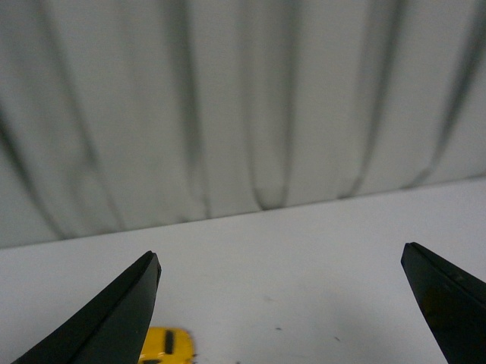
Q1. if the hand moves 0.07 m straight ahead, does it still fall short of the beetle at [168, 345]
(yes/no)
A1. Yes

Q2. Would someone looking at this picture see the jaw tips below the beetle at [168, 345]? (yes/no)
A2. No

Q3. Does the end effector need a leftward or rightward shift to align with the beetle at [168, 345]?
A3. Left

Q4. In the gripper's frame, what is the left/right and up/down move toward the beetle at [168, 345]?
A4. Left 0.089 m; down 0.246 m

